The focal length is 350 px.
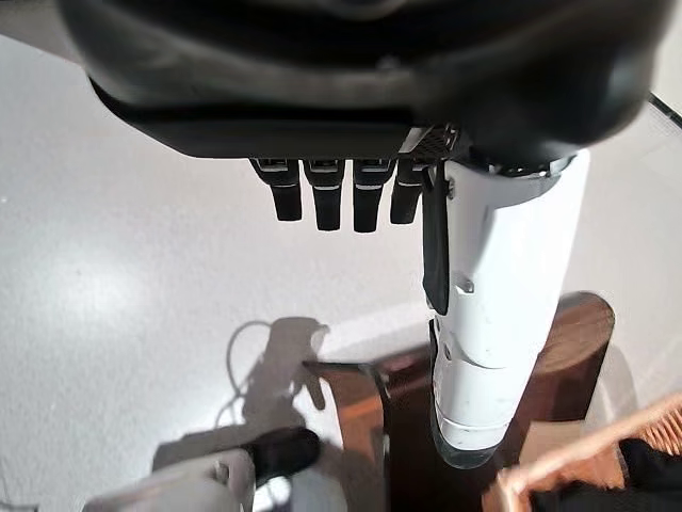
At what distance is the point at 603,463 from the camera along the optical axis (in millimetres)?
314

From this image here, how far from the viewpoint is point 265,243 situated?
2.318 ft

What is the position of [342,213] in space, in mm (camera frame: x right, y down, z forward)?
(-20, -84, 777)

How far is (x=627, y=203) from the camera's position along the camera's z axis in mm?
1010

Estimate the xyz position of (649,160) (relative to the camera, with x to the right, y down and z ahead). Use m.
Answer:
(0.963, -0.294, 1.119)

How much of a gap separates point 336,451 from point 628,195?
1078 millimetres

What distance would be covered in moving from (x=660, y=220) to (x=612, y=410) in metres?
0.617

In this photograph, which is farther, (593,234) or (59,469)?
(593,234)

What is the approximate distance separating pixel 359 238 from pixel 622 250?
72.6 cm

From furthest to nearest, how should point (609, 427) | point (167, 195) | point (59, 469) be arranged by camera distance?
point (167, 195) > point (59, 469) > point (609, 427)

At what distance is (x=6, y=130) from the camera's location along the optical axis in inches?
26.92

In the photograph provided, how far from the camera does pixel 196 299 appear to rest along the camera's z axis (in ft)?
2.046

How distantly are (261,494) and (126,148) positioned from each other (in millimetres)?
699

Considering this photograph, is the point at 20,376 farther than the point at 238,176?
No

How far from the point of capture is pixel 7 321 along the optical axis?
21.41 inches

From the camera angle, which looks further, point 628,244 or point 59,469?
point 628,244

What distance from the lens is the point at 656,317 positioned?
33.67 inches

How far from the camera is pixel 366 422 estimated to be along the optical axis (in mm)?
592

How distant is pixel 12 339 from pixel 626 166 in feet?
5.042

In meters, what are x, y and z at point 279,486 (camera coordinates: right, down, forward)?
(-0.109, 0.357, 0.528)

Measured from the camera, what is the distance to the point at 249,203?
2.425 feet

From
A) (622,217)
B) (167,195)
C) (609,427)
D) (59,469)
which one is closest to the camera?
(609,427)

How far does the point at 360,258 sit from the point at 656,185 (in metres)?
1.014
